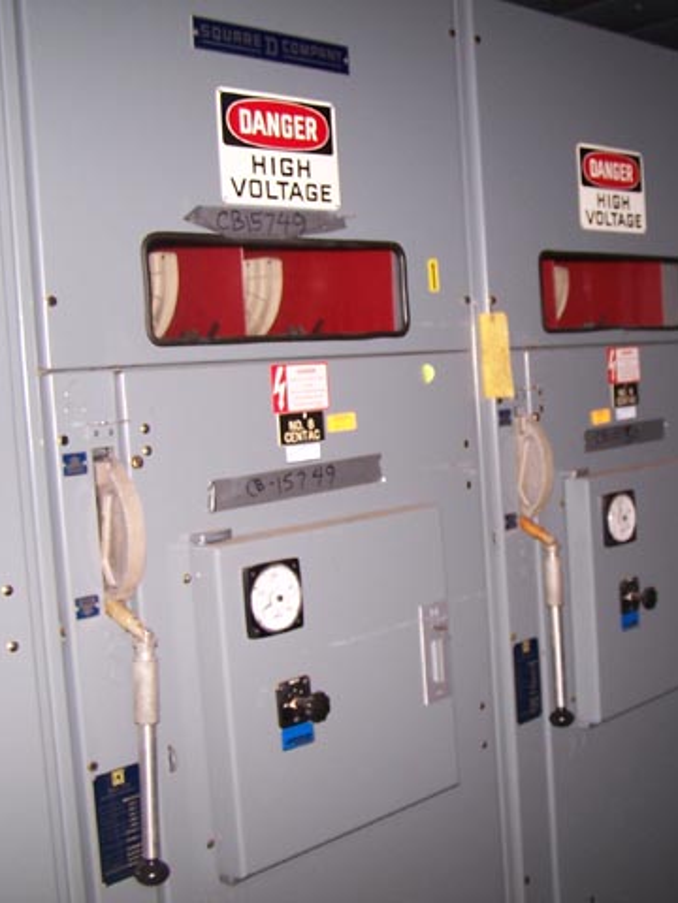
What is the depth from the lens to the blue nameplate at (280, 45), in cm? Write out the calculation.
Edges: (192, 31), (350, 60)
True size across the line of sight ≈ 25.4 cm
Size in pixels = √((350 − 192)² + (60 − 31)²) = 161 px
Focal length ≈ 1320 px
Depth = focal length × true size ÷ size in pixels = 1320 × 25.4 ÷ 161 = 208.2 cm
